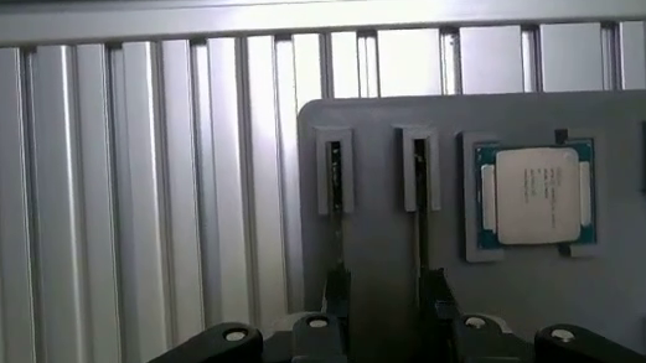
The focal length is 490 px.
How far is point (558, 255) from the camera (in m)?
0.228
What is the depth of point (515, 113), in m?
0.227
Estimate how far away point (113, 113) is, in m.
0.235
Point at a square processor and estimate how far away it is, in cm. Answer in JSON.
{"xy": [536, 195], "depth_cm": 21.4}
